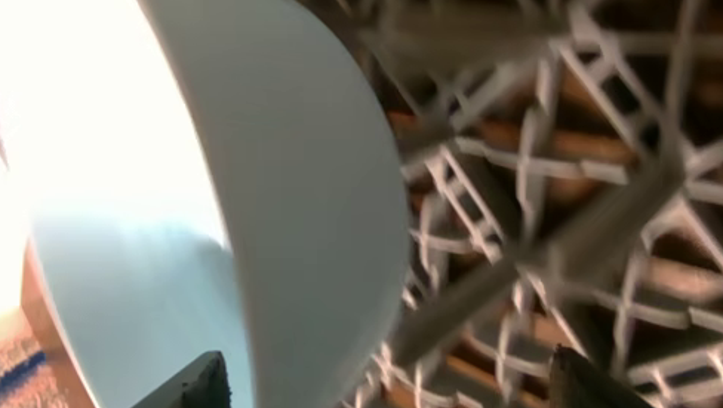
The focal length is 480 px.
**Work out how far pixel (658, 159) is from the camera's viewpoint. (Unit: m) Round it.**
0.13 meters

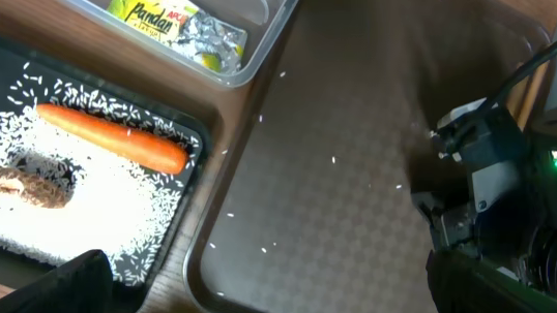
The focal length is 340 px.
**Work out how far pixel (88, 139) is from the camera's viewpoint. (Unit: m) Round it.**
0.30 meters

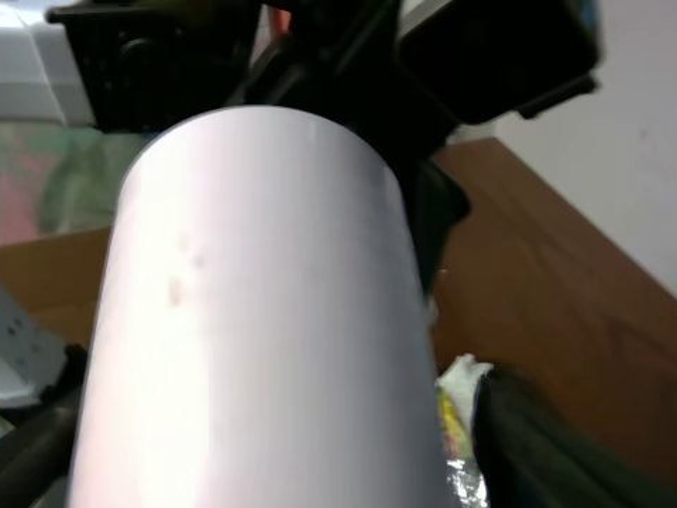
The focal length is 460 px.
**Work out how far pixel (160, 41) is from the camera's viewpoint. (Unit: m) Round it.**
0.19 meters

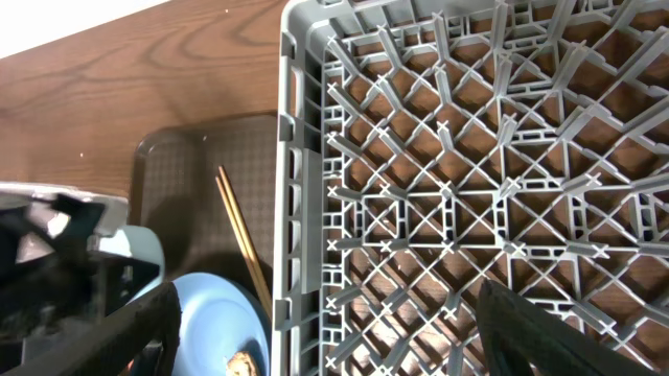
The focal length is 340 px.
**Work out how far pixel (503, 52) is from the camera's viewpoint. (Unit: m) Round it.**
0.35 meters

